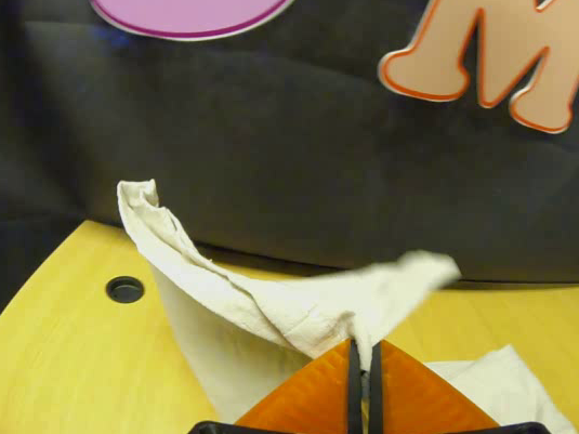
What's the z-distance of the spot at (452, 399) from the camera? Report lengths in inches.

3.4 in.

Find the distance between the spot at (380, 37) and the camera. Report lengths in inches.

11.1 in.

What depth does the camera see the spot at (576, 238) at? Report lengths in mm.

469 mm.

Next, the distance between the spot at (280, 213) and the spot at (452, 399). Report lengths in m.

0.368 m.

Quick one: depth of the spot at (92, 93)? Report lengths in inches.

13.3 in.

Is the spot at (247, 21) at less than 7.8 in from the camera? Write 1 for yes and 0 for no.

0

